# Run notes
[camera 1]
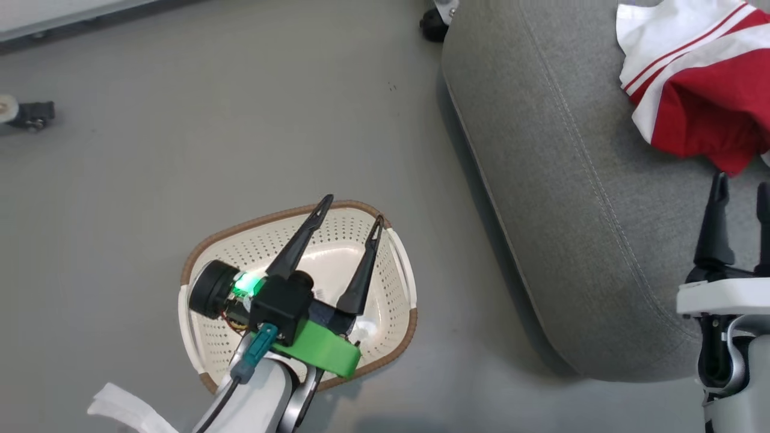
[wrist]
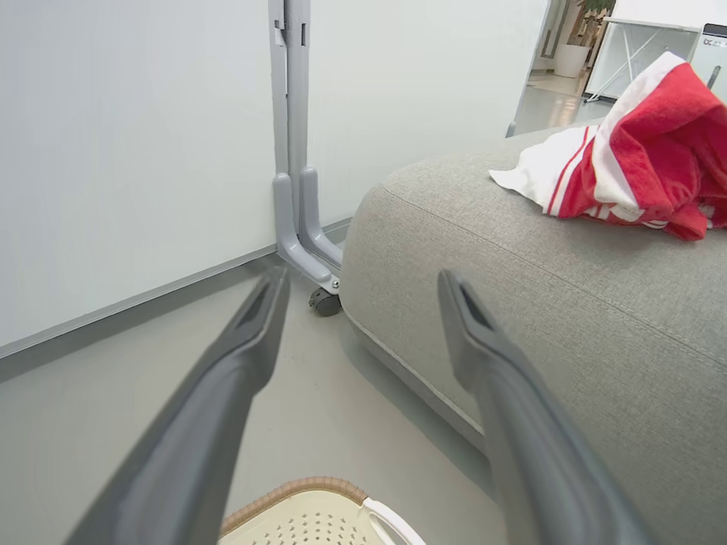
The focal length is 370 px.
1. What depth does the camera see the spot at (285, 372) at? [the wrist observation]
about 62.3 cm
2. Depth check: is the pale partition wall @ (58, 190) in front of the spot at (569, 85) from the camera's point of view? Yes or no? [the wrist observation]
yes
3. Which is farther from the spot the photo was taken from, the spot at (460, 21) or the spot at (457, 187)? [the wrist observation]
the spot at (460, 21)
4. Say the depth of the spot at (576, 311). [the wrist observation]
about 33.9 cm
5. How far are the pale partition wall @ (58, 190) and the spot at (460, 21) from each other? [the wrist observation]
about 90.7 cm
